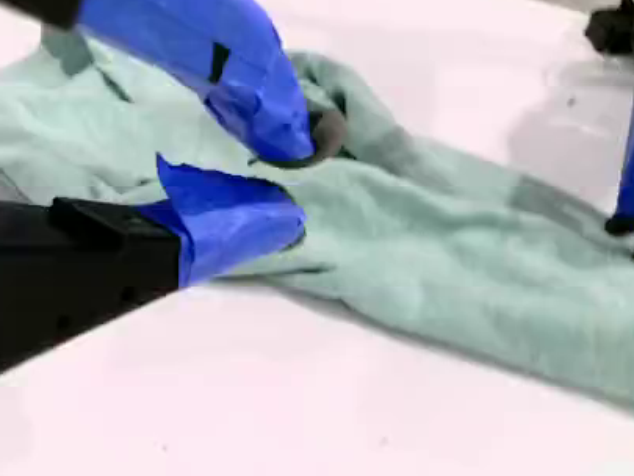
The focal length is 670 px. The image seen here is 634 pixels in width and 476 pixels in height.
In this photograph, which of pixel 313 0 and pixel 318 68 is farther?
pixel 313 0

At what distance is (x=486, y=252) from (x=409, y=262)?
29 mm

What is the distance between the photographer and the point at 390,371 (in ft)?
0.66

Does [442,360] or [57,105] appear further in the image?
[57,105]

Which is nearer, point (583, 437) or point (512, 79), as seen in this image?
point (583, 437)

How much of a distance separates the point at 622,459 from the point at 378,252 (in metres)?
0.10

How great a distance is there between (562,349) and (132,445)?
126 mm

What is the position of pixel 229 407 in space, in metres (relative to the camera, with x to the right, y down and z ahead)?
(-0.023, 0.050, 0.184)

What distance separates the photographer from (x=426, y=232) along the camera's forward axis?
0.801 ft

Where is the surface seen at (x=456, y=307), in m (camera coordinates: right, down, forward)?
(0.045, 0.025, 0.213)

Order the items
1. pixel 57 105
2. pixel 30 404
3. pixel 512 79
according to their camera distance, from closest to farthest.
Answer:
pixel 30 404 → pixel 57 105 → pixel 512 79

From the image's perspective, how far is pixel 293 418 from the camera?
0.18 metres

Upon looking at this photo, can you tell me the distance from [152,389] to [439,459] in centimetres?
7.9

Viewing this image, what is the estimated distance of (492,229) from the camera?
25.0 centimetres

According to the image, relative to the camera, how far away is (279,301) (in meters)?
0.22

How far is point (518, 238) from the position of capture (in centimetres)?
24.7

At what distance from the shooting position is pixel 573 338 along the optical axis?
20.5 centimetres

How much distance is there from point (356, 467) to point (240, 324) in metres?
0.06

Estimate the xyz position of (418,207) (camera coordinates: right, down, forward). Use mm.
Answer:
(38, -13, 247)

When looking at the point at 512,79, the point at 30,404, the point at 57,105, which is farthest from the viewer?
the point at 512,79

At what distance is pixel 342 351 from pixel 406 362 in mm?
20

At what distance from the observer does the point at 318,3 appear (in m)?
0.51

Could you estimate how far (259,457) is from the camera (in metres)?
0.17
